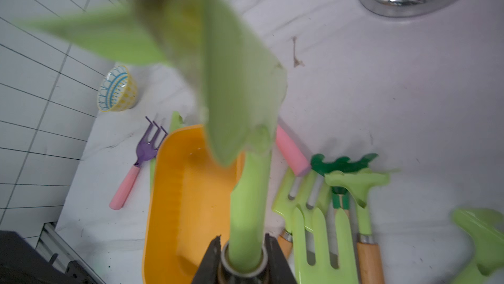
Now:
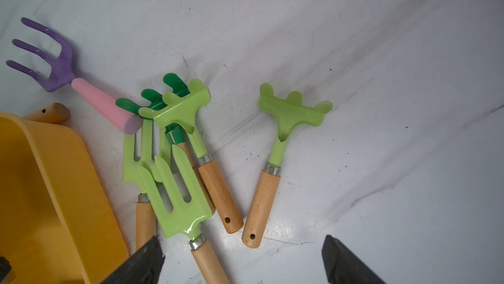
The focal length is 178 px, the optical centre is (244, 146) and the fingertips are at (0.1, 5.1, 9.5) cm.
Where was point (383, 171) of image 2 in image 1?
out of view
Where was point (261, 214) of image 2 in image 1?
out of view
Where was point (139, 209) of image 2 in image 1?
[278, 242]
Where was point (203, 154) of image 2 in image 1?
[368, 233]
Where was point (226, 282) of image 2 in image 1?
out of view
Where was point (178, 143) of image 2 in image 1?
[344, 209]
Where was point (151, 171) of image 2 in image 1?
[304, 217]
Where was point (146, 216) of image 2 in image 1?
[285, 253]
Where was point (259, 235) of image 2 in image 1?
out of view
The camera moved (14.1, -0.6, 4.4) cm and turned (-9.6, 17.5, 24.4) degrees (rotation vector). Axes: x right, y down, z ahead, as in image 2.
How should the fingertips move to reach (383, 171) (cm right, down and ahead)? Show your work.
Same point in image 1: out of view, so can't triangulate
Estimated depth ≈ 19.1 cm
Right of the camera ≈ 15.0 cm
Down from the camera ≈ 2.5 cm
From the fingertips = (right, down, depth) - fingertips = (15.0, 2.5, 19.1) - (0.1, 5.1, 9.5) = (14.9, -2.6, 9.6) cm
Would the fingertips close on that exact spot? no
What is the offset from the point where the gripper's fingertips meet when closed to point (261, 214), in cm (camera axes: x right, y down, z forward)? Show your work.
Same point in image 1: out of view, so can't triangulate
Estimated depth ≈ 19.2 cm
Right of the camera ≈ 1.9 cm
Down from the camera ≈ 6.8 cm
From the fingertips = (right, down, depth) - fingertips = (1.9, 6.8, 19.2) - (0.1, 5.1, 9.5) = (1.8, 1.7, 9.7) cm
Would the fingertips close on that exact spot? no
